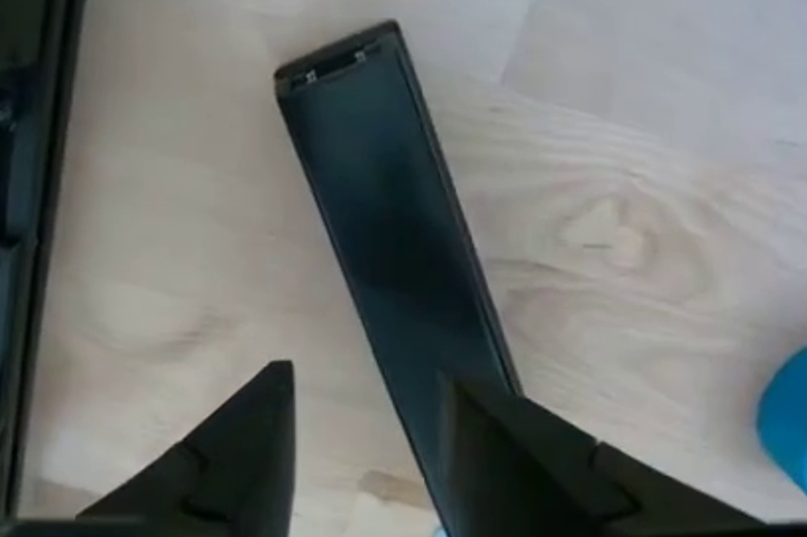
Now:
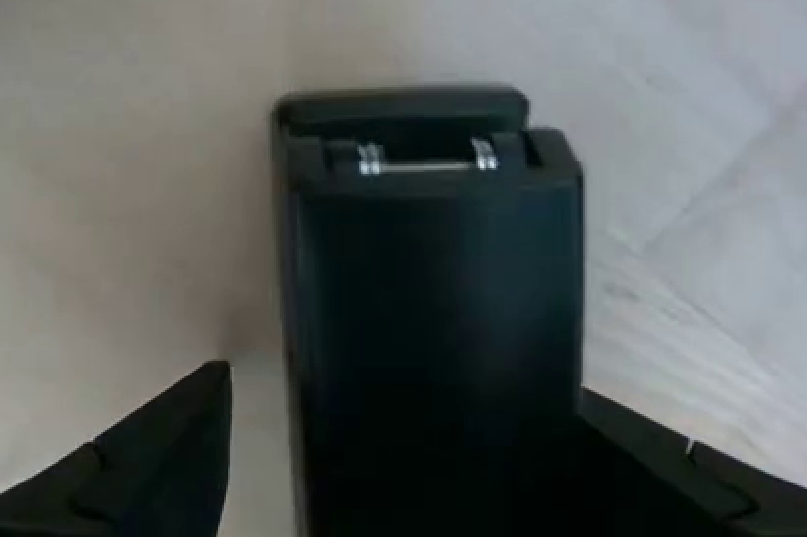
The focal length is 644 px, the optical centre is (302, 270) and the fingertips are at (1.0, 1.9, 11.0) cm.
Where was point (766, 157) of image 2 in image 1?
[549, 2]
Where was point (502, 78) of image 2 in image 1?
[378, 17]
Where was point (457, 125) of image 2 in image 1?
[352, 50]
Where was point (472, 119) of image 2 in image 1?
[364, 44]
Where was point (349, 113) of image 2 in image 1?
[303, 63]
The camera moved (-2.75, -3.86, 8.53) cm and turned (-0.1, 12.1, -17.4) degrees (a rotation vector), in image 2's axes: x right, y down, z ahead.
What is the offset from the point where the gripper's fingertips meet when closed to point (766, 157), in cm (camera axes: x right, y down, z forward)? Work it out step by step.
Same point in image 1: (549, 2)
Lens distortion: small
With the camera's turn undone = (549, 2) rotated by (0.1, -12.1, 17.4) degrees = (468, 79)
Parallax in x = 468 - 766 = -298 px
Pixels from centre = 468 - 302 = 166 px
Depth = (focal length * move right - pixels from centre * move ahead) / parallax = (644 * (-2.75) - 166 * 8.53) / (-298) = (-1771 - 1415.98) / (-298) = -3186.98 / (-298) = 10.7 cm
Right of the camera = (x - centre x) * depth / focal length = (766 - 302) * 10.7 / 644 = 7.7 cm
Down from the camera = (y - centre y) * depth / focal length = (157 - 270) * 10.7 / 644 = -1.9 cm
From the fingertips = (right, down, depth) - fingertips = (7.7, -1.9, 10.7) - (1.0, 1.9, 11.0) = (6.7, -3.8, -0.3) cm
If I closed now, would that point be between the fingertips? no
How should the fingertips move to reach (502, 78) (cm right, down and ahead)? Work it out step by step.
Same point in image 1: (378, 17)
Lens distortion: small
With the camera's turn undone = (378, 17) rotated by (0.1, -12.1, 17.4) degrees = (315, 33)
Parallax in x = 315 - 502 = -187 px
Pixels from centre = 315 - 302 = 13 px
Depth = (focal length * move right - pixels from centre * move ahead) / parallax = (644 * (-2.75) - 13 * 8.53) / (-187) = (-1771 - 110.89) / (-187) = -1881.89 / (-187) = 10.1 cm
Right of the camera = (x - centre x) * depth / focal length = (502 - 302) * 10.1 / 644 = 3.1 cm
Down from the camera = (y - centre y) * depth / focal length = (78 - 270) * 10.1 / 644 = -3.0 cm
From the fingertips = (right, down, depth) - fingertips = (3.1, -3.0, 10.1) - (1.0, 1.9, 11.0) = (2.1, -4.9, -0.9) cm
If I closed now, would that point be between the fingertips? no
